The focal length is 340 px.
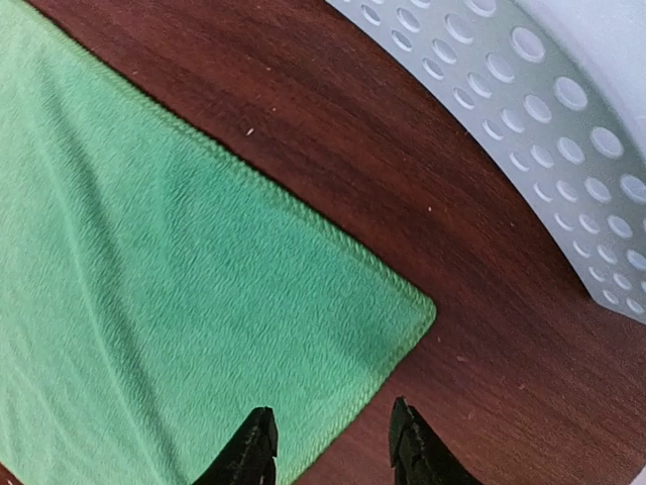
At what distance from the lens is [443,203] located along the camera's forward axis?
131 mm

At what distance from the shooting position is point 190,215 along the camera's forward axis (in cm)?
13.1

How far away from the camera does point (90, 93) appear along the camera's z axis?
128 millimetres

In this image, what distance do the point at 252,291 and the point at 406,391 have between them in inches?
3.08

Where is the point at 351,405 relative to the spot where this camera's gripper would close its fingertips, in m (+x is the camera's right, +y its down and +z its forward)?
(0.009, 0.017, 0.044)

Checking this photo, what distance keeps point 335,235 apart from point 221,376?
7.8cm

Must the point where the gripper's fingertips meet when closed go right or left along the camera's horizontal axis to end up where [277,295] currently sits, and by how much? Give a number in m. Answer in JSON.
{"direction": "left", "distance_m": 0.022}

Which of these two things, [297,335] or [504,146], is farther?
[297,335]

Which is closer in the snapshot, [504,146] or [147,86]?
[504,146]

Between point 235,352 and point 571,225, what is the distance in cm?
14.4

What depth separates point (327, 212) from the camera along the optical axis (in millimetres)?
132

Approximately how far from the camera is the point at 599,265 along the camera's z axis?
10.4cm

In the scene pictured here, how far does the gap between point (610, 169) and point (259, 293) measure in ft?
0.415

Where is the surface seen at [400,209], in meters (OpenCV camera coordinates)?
(0.028, -0.012, 0.131)

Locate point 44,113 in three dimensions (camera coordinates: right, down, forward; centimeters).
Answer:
(-14.9, -6.7, 12.8)

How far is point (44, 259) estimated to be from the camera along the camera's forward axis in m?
0.133

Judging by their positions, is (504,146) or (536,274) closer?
(504,146)

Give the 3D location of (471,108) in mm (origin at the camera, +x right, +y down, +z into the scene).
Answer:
(50, -46, 107)

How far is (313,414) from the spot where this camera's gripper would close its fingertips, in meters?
0.050

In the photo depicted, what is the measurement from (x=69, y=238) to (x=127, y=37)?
102mm

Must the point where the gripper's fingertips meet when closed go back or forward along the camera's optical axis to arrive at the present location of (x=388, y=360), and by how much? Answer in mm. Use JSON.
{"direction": "forward", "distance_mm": 43}

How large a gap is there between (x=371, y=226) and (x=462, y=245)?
38mm

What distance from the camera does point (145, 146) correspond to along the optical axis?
0.130 meters

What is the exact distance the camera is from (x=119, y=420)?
13.7cm

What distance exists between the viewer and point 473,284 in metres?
0.133
